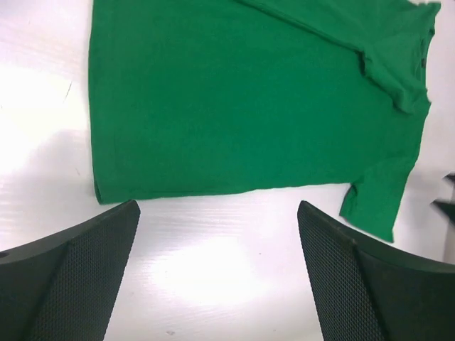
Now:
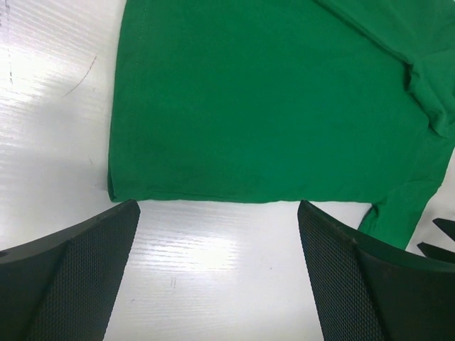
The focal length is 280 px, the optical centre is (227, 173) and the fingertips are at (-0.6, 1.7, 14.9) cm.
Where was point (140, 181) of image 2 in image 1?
[123, 185]
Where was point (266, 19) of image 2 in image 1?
[216, 31]
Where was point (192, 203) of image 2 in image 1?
[173, 200]
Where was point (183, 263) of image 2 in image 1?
[176, 256]
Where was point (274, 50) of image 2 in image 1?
[228, 57]
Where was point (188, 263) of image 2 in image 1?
[180, 255]
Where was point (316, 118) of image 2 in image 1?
[279, 112]
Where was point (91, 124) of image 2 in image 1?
[73, 141]
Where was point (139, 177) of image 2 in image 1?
[122, 182]
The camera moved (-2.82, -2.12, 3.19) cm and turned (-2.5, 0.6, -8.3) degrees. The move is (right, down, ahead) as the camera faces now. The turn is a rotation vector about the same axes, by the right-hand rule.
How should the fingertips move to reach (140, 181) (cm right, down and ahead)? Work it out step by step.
Same point in image 1: (123, 185)
Lens distortion: small
With the camera's turn undone = (123, 185) rotated by (2.5, -0.6, 8.3) degrees = (120, 157)
Parallax in y = 157 - 181 = -24 px
Pixels from centre = 157 - 173 = -16 px
Depth = (focal length * move down - pixels from centre * move ahead) / parallax = (280 * (-2.12) - (-16) * 3.19) / (-24) = (-593.6 - (-51.04)) / (-24) = -542.56 / (-24) = 22.6 cm
Right of the camera = (x - centre x) * depth / focal length = (140 - 227) * 22.6 / 280 = -7.0 cm
Down from the camera = (y - centre y) * depth / focal length = (181 - 173) * 22.6 / 280 = 0.6 cm
Offset = (right, down, depth) - fingertips = (-7.0, 0.6, 22.6) - (-0.6, 1.7, 14.9) = (-6.4, -1.1, 7.7) cm
Between the fingers? no
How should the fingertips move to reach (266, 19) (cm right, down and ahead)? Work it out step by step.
Same point in image 1: (216, 31)
Lens distortion: small
With the camera's turn undone = (216, 31) rotated by (2.5, -0.6, 8.3) degrees = (235, 15)
Parallax in x = 235 - 266 = -31 px
Pixels from centre = 235 - 227 = 8 px
Depth = (focal length * move right - pixels from centre * move ahead) / parallax = (280 * (-2.82) - 8 * 3.19) / (-31) = (-789.6 - 25.52) / (-31) = -815.12 / (-31) = 26.3 cm
Right of the camera = (x - centre x) * depth / focal length = (266 - 227) * 26.3 / 280 = 3.7 cm
Down from the camera = (y - centre y) * depth / focal length = (19 - 173) * 26.3 / 280 = -14.5 cm
Offset = (right, down, depth) - fingertips = (3.7, -14.5, 26.3) - (-0.6, 1.7, 14.9) = (4.3, -16.2, 11.4) cm
Between the fingers? no
